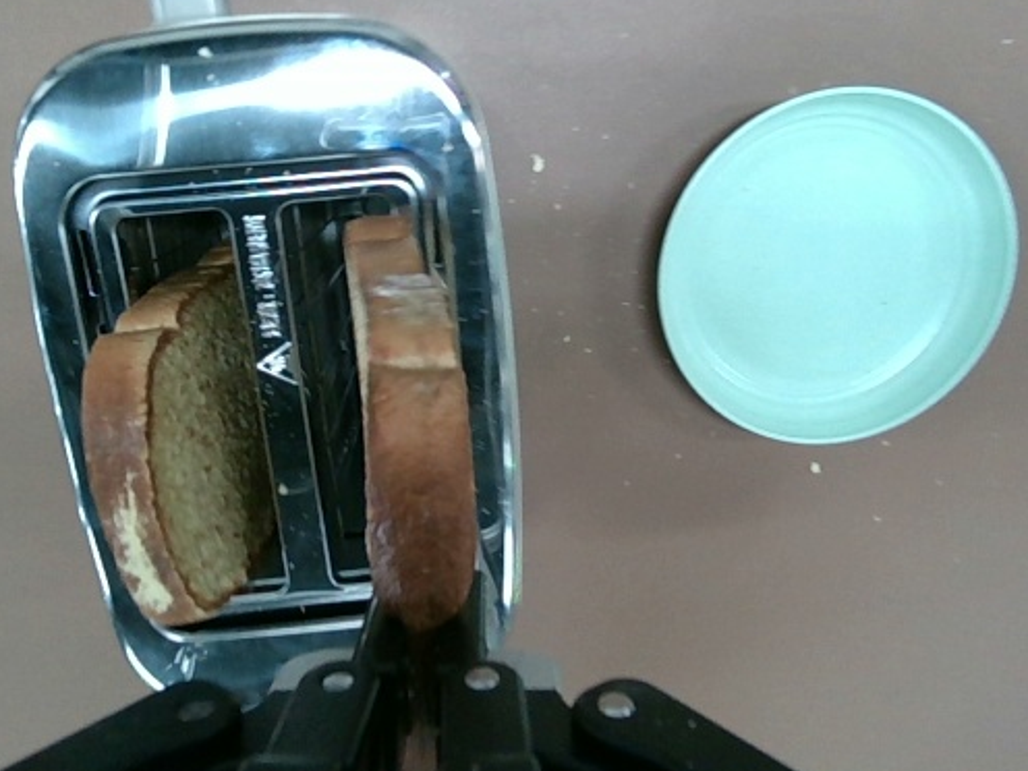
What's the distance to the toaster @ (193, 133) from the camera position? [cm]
24.1 cm
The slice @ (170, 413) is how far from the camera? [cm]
24.0 cm
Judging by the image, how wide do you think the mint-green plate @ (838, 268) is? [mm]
199 mm
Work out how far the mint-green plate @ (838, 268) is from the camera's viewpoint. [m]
0.452 m
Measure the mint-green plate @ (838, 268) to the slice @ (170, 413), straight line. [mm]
368 mm
